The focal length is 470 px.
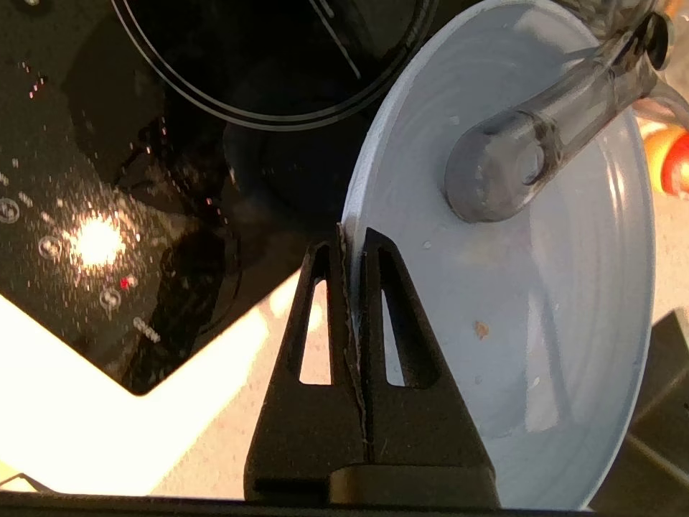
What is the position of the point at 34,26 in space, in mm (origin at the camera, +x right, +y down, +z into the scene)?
(-157, -118, 224)

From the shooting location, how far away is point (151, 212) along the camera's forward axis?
27.7 cm

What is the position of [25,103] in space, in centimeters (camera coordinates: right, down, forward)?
(-17.0, -8.3, 23.4)

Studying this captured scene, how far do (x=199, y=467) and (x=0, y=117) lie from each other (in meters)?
0.283

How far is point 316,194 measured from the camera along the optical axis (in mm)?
309

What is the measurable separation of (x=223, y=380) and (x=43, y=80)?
8.81 inches

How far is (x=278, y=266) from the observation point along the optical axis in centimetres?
31.9

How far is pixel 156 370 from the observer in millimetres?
316

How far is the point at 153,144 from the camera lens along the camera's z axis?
0.264 metres

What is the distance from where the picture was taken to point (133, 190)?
0.883 ft

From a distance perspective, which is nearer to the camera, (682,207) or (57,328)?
(57,328)

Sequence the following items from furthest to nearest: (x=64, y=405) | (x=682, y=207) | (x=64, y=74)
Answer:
(x=682, y=207) → (x=64, y=405) → (x=64, y=74)

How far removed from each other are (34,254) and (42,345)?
0.211 feet

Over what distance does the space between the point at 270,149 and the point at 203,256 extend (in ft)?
0.267

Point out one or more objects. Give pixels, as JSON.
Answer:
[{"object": "light blue plate", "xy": [522, 302]}]

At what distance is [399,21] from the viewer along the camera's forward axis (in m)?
0.287

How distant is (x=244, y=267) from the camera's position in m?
0.311

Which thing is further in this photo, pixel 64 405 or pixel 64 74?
pixel 64 405
